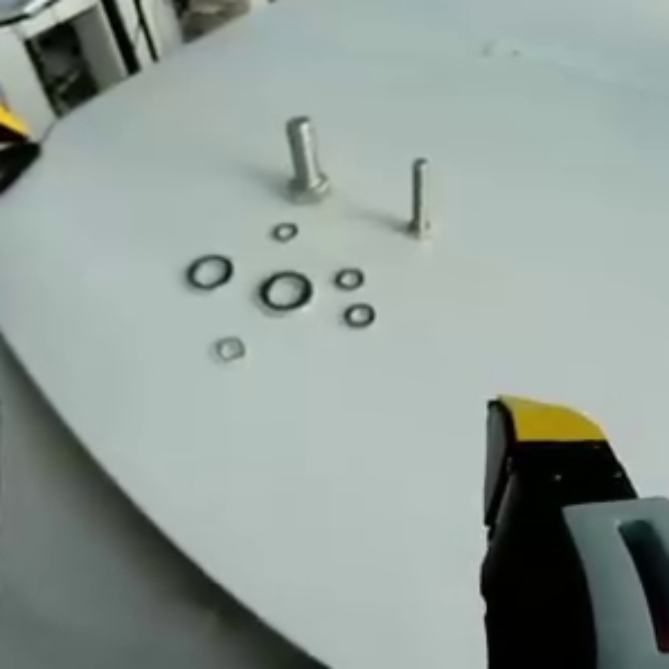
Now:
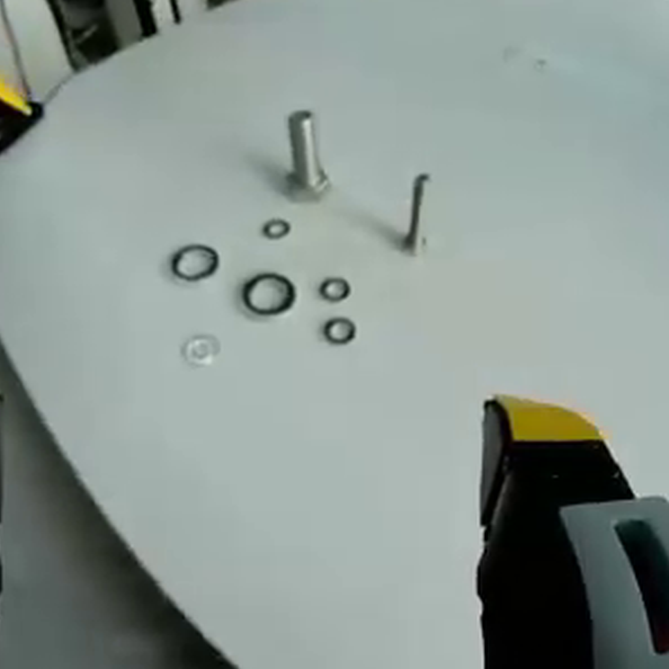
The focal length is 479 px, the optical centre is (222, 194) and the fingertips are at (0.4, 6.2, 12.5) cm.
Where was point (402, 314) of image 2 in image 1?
[417, 296]
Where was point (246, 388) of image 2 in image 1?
[276, 380]
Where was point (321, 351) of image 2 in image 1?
[343, 337]
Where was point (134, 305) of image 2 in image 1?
[154, 316]
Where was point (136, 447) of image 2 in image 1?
[173, 448]
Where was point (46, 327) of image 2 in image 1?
[70, 347]
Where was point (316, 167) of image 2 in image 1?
[316, 170]
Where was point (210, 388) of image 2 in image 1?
[239, 386]
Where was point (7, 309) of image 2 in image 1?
[28, 337]
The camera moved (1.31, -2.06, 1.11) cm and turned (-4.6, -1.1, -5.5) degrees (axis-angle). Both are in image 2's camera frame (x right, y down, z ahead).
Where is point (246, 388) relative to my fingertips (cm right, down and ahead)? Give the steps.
In image 1: (276, 380)
Lens distortion: small
Corrected for the turn = (276, 380) rotated by (4.6, 1.1, 5.5) degrees = (268, 342)
Shift in y = 342 - 388 = -46 px
Pixels from centre = 342 - 194 = 148 px
Depth = (focal length · move down - pixels from centre · move ahead) / shift = (479 · (-2.06) - 148 · 1.11) / (-46) = (-986.74 - 164.28) / (-46) = -1151.02 / (-46) = 25.0 cm
Right of the camera ≈ 1.4 cm
Down from the camera ≈ 10.8 cm
From the fingertips = (right, down, depth) - fingertips = (1.4, 10.8, 25.0) - (0.4, 6.2, 12.5) = (1.0, 4.6, 12.5) cm
Between the fingers? no
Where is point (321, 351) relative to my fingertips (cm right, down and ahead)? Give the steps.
In image 1: (343, 337)
Lens distortion: small
Corrected for the turn = (343, 337) rotated by (4.6, 1.1, 5.5) degrees = (338, 308)
Shift in y = 308 - 351 = -43 px
Pixels from centre = 308 - 194 = 114 px
Depth = (focal length · move down - pixels from centre · move ahead) / shift = (479 · (-2.06) - 114 · 1.11) / (-43) = (-986.74 - 126.54) / (-43) = -1113.28 / (-43) = 25.9 cm
Right of the camera ≈ 5.7 cm
Down from the camera ≈ 9.0 cm
From the fingertips = (right, down, depth) - fingertips = (5.7, 9.0, 25.9) - (0.4, 6.2, 12.5) = (5.3, 2.8, 13.4) cm
Between the fingers? no
